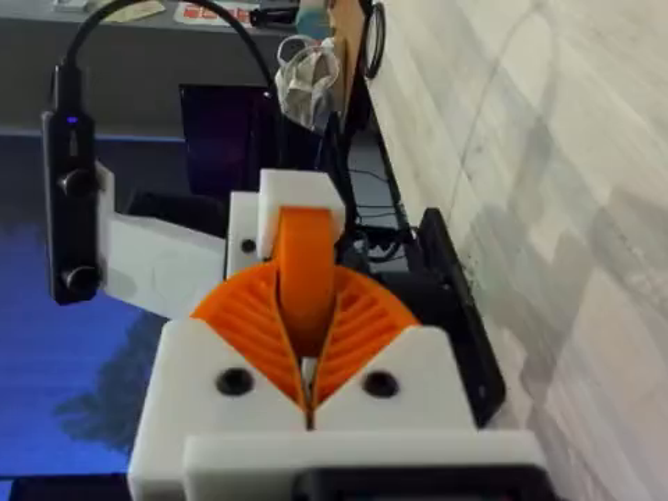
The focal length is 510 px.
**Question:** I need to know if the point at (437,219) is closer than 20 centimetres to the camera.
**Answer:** no

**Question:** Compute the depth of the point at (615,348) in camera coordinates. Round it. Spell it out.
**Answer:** twenty-seven centimetres

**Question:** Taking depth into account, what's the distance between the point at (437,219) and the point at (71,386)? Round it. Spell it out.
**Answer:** two hundred fifteen centimetres

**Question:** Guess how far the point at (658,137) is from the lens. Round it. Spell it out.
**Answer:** twenty-four centimetres

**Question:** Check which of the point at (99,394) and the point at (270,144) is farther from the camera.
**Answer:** the point at (99,394)

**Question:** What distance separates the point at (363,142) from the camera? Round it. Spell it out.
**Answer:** two hundred eighty-five centimetres

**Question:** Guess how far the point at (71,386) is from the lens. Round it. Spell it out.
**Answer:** two hundred thirteen centimetres

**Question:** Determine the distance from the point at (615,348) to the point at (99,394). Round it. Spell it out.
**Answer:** two hundred twenty-six centimetres

